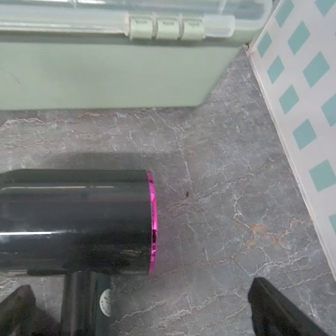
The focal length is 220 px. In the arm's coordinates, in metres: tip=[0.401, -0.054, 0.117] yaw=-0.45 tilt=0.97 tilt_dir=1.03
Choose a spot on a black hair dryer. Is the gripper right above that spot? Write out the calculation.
Black hair dryer: pixel (65, 222)
Where the gripper would land: (124, 304)
Offset right in the image ≈ -0.044 m
Offset up in the image ≈ 0.043 m
Image right, in the arm's axes = (cos(yaw), sin(yaw)) = (cos(-0.45), sin(-0.45)) = (0.900, -0.435)
Image up, in the arm's axes = (-sin(yaw), cos(yaw)) = (0.435, 0.900)
Move = offset right · image right + offset up · image up = -0.044 · (0.900, -0.435) + 0.043 · (0.435, 0.900) = (-0.021, 0.058) m
New position = tip + move = (0.401, -0.054) + (-0.021, 0.058) = (0.380, 0.004) m
Distance to move = √((-0.021)² + 0.058²) = 0.062 m
Lined up (within 0.02 m)? 0.062 ≥ 0.02, so no
